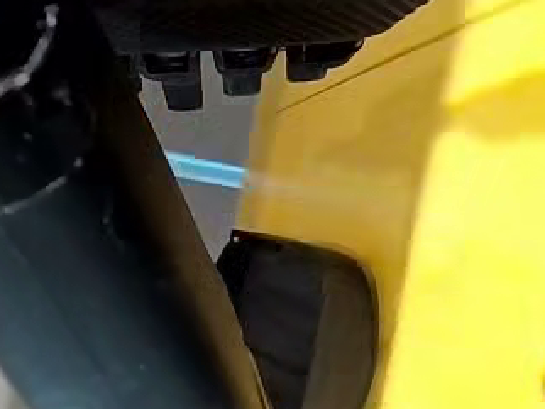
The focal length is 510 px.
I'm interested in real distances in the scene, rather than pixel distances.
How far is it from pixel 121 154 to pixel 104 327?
23mm

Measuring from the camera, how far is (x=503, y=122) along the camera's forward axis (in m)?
0.280

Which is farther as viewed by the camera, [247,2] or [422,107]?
[422,107]

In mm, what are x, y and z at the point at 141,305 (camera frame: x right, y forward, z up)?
(-17, 64, -13)

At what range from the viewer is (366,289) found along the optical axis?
349 mm

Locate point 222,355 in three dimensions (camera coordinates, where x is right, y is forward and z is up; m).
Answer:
(-0.008, 0.077, -0.023)

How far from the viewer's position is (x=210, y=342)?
74mm

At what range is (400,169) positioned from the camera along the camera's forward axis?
35.8 centimetres

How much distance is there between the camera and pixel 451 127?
0.319 metres

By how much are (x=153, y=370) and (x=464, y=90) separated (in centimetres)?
28.9

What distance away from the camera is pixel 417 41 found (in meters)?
0.373

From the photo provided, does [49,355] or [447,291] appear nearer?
[49,355]

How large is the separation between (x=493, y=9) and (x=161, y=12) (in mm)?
283

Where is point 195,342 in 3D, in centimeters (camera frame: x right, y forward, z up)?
(-1.1, 7.1, -2.0)

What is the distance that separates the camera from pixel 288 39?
0.083 m

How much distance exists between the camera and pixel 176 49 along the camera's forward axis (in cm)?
8.0

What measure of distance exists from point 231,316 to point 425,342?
24.2 cm

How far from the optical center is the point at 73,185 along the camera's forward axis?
5.5cm

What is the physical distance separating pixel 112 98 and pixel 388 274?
308 mm
